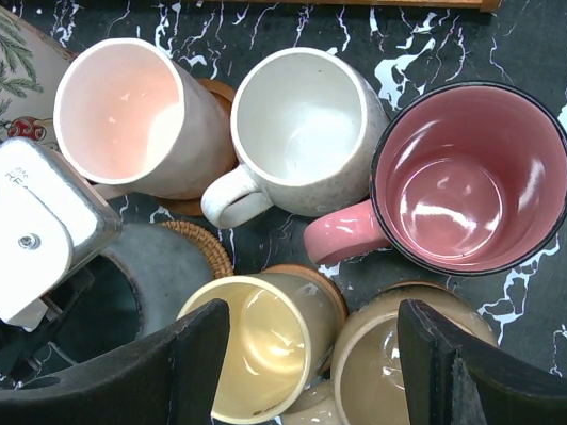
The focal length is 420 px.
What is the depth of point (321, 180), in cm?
22.8
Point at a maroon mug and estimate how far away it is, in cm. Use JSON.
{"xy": [473, 176], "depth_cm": 28.9}
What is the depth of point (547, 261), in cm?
29.4
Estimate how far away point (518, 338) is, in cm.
29.7
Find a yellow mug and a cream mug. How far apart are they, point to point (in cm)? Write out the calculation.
Yellow mug: pixel (265, 341), depth ≈ 31.9 cm
Cream mug: pixel (304, 121), depth ≈ 30.2 cm
Difference across the image ≈ 16.4 cm
Depth difference = 31.9 - 30.2 = 1.7 cm
Straight-line distance = √(difference across the image² + depth difference²) = √(16.4² + 1.7²) = 16.5 cm
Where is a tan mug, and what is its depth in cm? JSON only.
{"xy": [393, 385], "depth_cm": 29.5}
